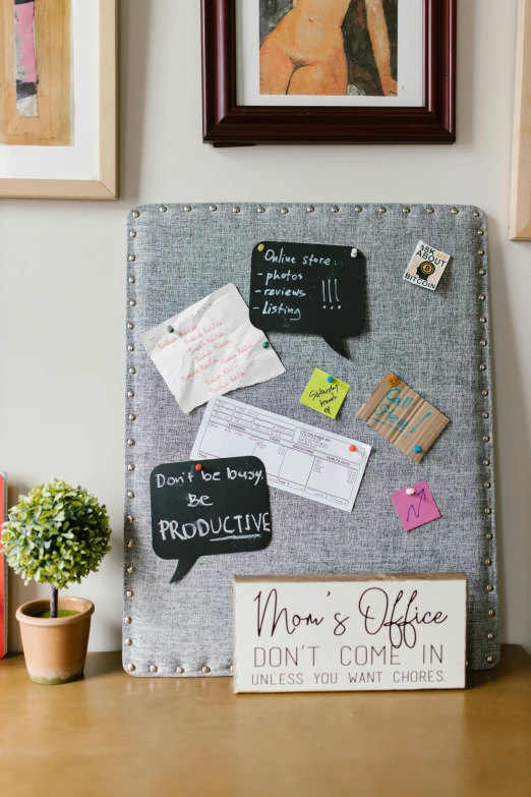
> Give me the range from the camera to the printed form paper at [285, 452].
about 4.2 feet
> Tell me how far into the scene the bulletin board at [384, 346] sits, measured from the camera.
about 4.3 feet
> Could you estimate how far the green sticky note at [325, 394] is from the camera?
about 4.2 feet
